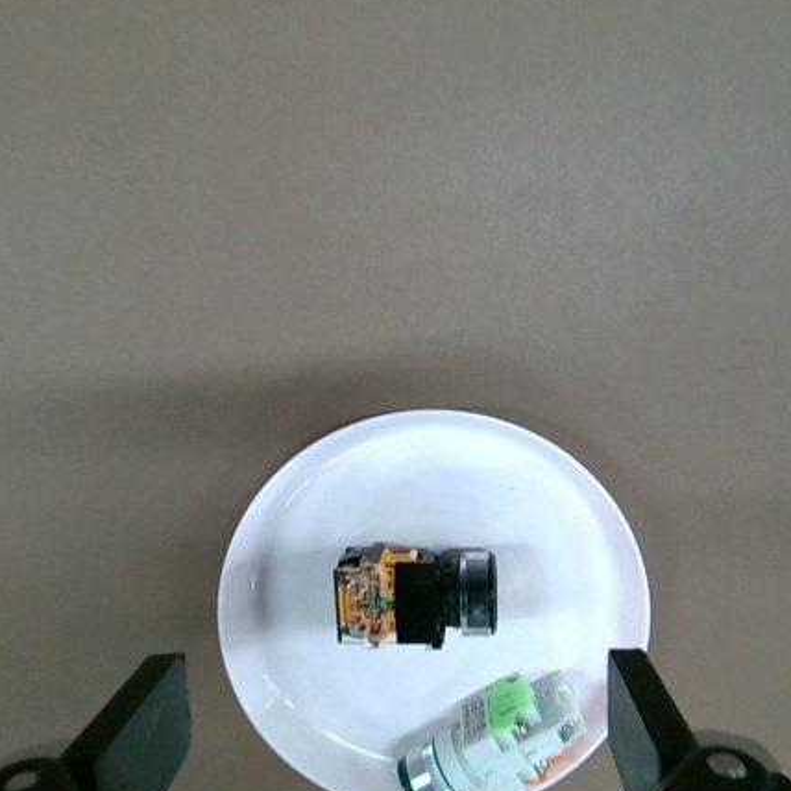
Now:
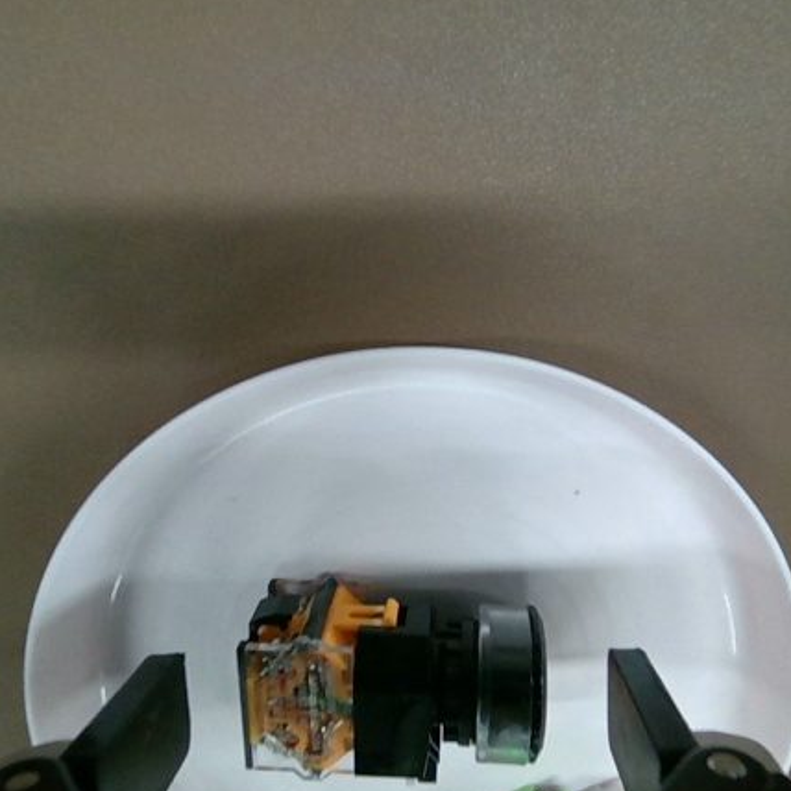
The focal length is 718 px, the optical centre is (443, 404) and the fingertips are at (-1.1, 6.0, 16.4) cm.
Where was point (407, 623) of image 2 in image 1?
[422, 559]
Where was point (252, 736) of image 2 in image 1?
[341, 623]
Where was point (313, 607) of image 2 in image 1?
[371, 556]
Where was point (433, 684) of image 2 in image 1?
[436, 589]
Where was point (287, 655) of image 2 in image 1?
[359, 573]
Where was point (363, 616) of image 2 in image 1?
[398, 557]
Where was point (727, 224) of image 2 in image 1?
[577, 340]
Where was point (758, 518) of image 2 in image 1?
[611, 502]
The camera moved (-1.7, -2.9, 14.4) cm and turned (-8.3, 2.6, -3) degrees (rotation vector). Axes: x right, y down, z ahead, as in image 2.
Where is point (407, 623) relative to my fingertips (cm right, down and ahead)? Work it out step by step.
Same point in image 1: (422, 559)
Lens distortion: small
Corrected for the turn = (422, 559) rotated by (8.3, -2.6, 3) degrees = (385, 451)
Disparity in y = 451 - 623 = -172 px
Pixels from centre = 451 - 404 = 47 px
Depth = (focal length * move down - pixels from centre * move ahead) / disparity = (718 * (-2.9) - 47 * 14.4) / (-172) = (-2082.2 - 676.8) / (-172) = -2759 / (-172) = 16.0 cm
Right of the camera = (x - centre x) * depth / focal length = (407 - 443) * 16.0 / 718 = -0.8 cm
Down from the camera = (y - centre y) * depth / focal length = (623 - 404) * 16.0 / 718 = 4.9 cm
Offset = (right, down, depth) - fingertips = (-0.8, 4.9, 16.0) - (-1.1, 6.0, 16.4) = (0.3, -1.1, -0.4) cm
Between the fingers? maybe
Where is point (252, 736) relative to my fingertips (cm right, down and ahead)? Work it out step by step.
Same point in image 1: (341, 623)
Lens distortion: small
Corrected for the turn = (341, 623) rotated by (8.3, -2.6, 3) degrees = (303, 508)
Disparity in y = 508 - 736 = -228 px
Pixels from centre = 508 - 404 = 104 px
Depth = (focal length * move down - pixels from centre * move ahead) / disparity = (718 * (-2.9) - 104 * 14.4) / (-228) = (-2082.2 - 1497.6) / (-228) = -3579.8 / (-228) = 15.7 cm
Right of the camera = (x - centre x) * depth / focal length = (252 - 443) * 15.7 / 718 = -4.2 cm
Down from the camera = (y - centre y) * depth / focal length = (736 - 404) * 15.7 / 718 = 7.3 cm
Offset = (right, down, depth) - fingertips = (-4.2, 7.3, 15.7) - (-1.1, 6.0, 16.4) = (-3.1, 1.3, -0.7) cm
Between the fingers? maybe
